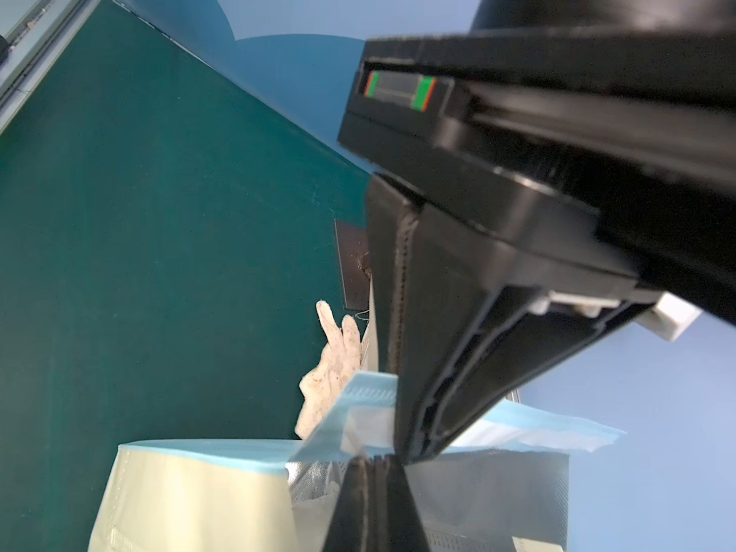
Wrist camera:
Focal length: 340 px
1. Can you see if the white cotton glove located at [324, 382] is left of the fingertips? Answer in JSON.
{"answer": true}
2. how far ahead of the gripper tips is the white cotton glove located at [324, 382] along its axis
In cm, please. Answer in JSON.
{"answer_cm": 27.3}
